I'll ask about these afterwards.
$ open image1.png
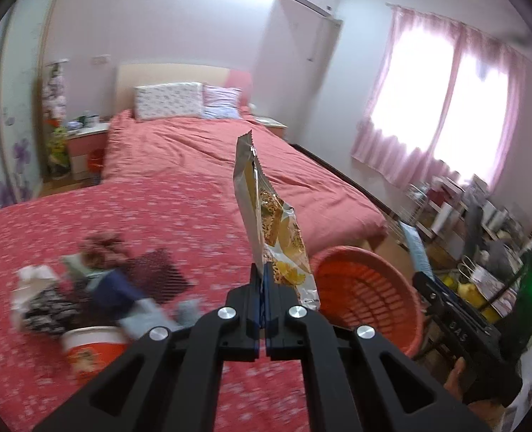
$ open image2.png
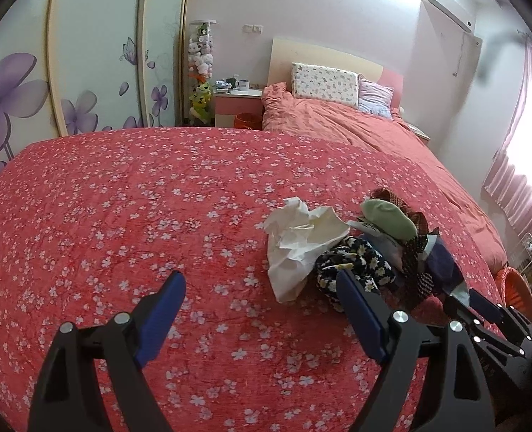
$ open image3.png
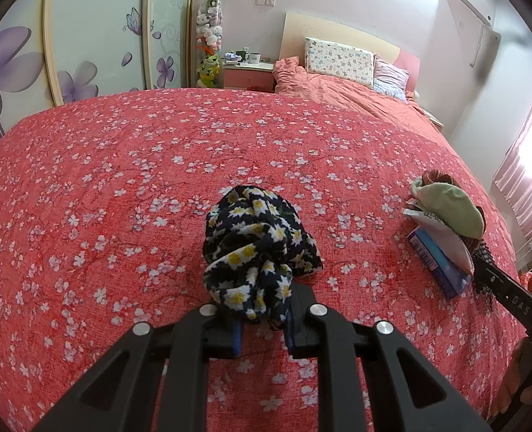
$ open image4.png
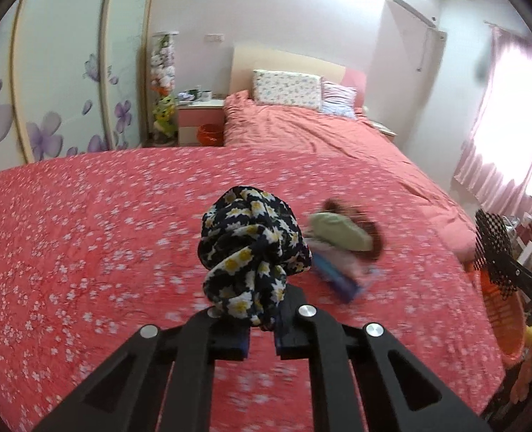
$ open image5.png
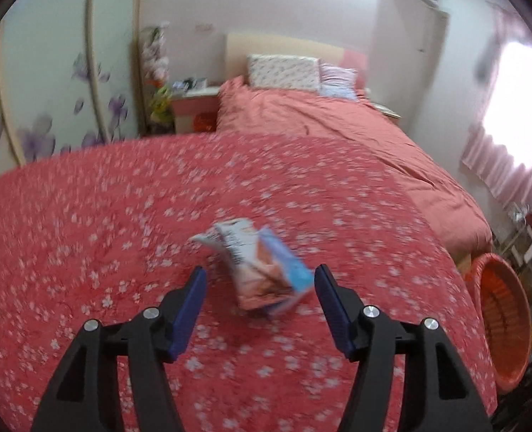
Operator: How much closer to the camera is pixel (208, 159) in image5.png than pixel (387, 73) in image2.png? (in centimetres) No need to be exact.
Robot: 135 cm
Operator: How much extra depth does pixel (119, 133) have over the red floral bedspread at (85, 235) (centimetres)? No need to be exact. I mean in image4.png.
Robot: 110 cm
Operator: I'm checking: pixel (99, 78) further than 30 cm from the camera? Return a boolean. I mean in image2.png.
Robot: True
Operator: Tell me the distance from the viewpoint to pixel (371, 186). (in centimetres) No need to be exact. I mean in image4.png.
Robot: 40 cm
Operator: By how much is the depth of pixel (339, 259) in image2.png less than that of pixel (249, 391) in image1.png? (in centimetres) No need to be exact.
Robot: 3 cm
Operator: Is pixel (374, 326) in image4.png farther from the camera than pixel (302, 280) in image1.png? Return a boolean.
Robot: False
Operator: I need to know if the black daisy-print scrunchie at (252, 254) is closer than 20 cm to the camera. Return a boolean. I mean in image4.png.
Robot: True
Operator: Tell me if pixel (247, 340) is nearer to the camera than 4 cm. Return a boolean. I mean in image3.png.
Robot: False
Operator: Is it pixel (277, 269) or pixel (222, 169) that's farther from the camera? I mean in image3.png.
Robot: Pixel (222, 169)
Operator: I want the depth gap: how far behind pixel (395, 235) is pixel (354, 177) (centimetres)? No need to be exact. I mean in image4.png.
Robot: 12 cm
